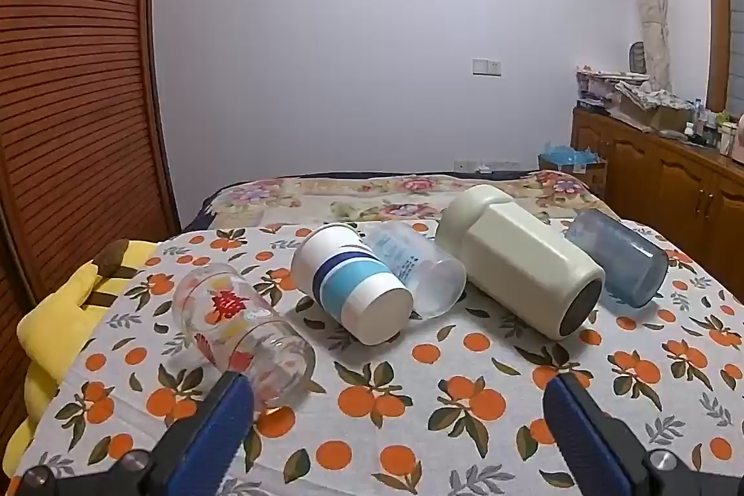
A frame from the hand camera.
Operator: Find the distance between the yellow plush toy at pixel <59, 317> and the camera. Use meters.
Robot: around 0.384 m
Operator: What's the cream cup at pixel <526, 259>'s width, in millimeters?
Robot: around 75 mm
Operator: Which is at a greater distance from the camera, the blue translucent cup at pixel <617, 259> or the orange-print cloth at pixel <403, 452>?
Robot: the blue translucent cup
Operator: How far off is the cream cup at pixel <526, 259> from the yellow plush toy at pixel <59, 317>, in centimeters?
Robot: around 56.4 cm
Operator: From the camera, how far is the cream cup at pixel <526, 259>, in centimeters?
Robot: around 28.7 cm
